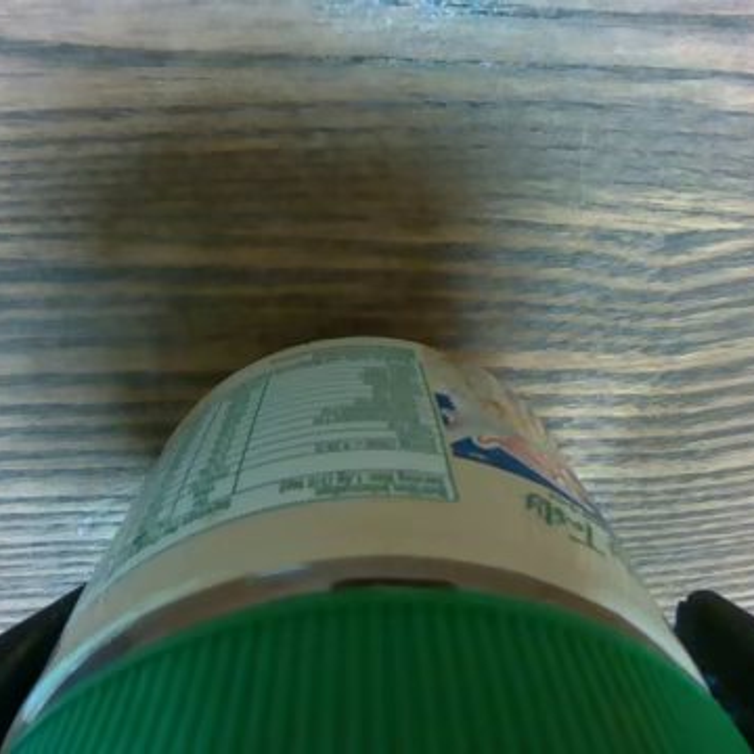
Determine the lateral and vertical displacement of the end effector required to align it with the green-lidded jar near <363, 593> in the gripper's own frame. In centimetres, please.

0.3 centimetres left / 3.5 centimetres up

Tell me the distance from the viewpoint to the green-lidded jar near <363, 593>. In centimetres, please.

Approx. 5.1 centimetres

